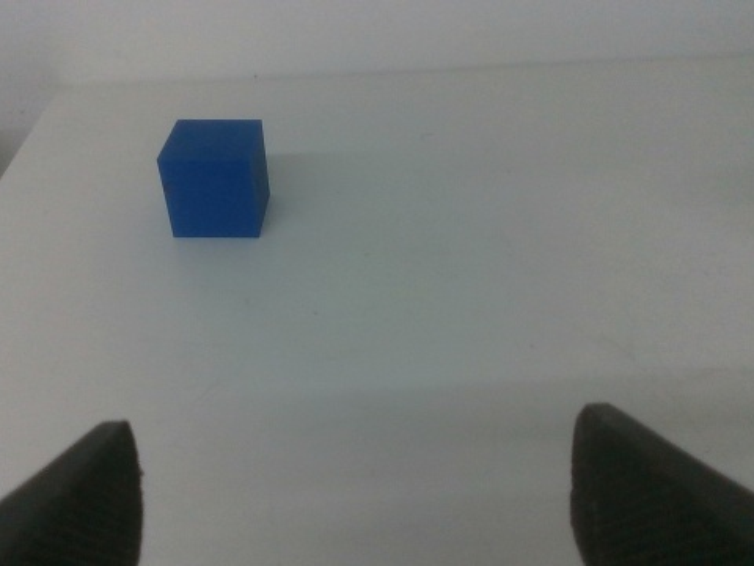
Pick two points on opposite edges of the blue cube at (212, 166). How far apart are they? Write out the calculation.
Actual size ~ 6.5 cm
Edges: (212, 120), (212, 236)
Size in pixels = 236 - 120 = 116 px
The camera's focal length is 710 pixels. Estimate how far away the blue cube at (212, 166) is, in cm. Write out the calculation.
Distance from the camera = focal length * actual size / size in pixels = 710 * 6.5 / 116 = 39.8 cm
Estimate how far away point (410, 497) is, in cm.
25.8
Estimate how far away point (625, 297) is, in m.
0.346
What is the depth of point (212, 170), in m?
0.368
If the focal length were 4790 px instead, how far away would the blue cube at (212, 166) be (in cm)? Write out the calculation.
Distance from the camera = focal length * actual size / size in pixels = 4790 * 6.5 / 116 = 268.4 cm
